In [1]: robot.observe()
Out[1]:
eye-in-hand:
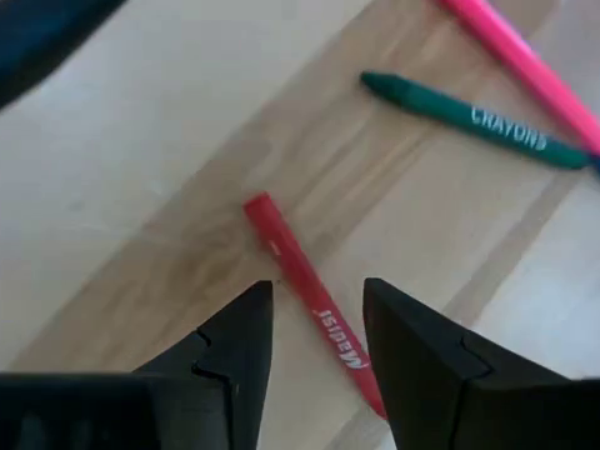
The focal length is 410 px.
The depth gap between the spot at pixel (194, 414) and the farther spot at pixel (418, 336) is 3.1 cm.
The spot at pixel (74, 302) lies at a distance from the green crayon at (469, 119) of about 12.9 cm.
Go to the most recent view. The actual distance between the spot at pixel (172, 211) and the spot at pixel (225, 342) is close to 5.4 cm.
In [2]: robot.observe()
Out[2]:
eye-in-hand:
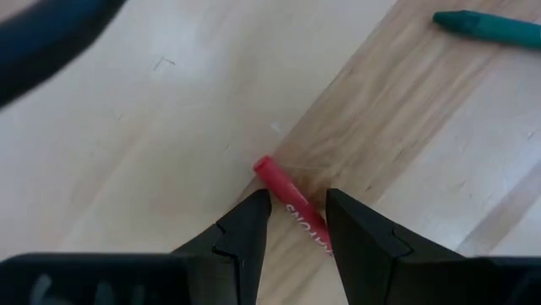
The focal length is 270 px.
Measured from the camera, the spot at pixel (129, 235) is 10.3 cm away.
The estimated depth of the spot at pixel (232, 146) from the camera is 9.4 cm.
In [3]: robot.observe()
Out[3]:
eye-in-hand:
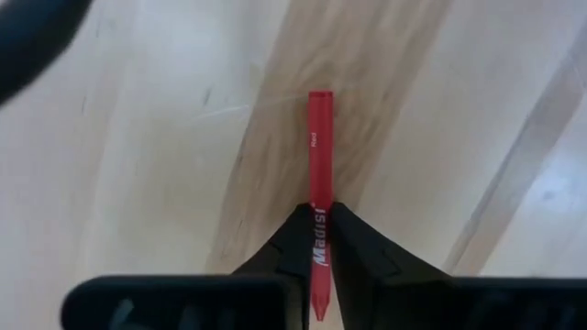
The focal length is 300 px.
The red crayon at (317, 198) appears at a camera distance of 9.2 cm.
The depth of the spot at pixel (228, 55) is 8.2 cm.
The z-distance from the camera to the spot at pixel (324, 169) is 8.9 cm.
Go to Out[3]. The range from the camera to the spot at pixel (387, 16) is 7.8 cm.
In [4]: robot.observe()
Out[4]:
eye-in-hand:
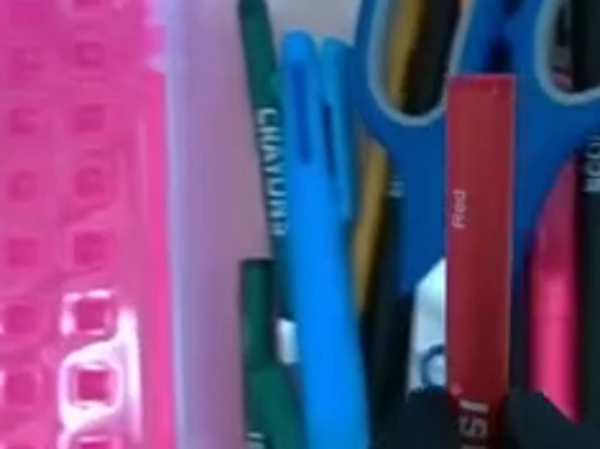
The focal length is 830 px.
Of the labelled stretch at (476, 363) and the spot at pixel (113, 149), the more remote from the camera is the spot at pixel (113, 149).
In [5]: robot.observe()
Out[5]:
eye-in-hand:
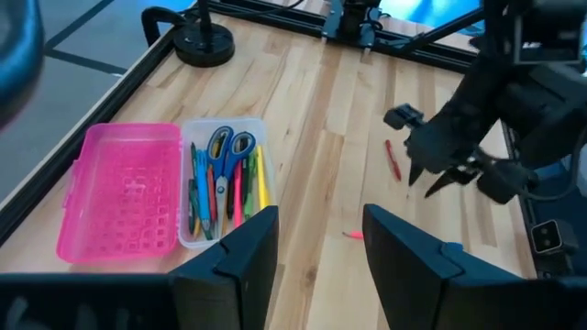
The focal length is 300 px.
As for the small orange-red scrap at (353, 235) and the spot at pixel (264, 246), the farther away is the small orange-red scrap at (353, 235).
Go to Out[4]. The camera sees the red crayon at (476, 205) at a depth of 8.7 cm.
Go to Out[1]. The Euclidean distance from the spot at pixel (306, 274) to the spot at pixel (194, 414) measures 8.2 cm.
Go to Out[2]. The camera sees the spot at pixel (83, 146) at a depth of 9.4 cm.
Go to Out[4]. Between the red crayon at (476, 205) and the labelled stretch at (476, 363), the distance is 1.8 cm.
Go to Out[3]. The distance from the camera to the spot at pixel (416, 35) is 8.0 cm.
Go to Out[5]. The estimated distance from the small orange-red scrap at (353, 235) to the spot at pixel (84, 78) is 195.2 cm.
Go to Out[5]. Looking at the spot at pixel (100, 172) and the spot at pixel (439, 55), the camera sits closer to the spot at pixel (100, 172).
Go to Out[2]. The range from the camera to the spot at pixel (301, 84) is 8.9 cm.
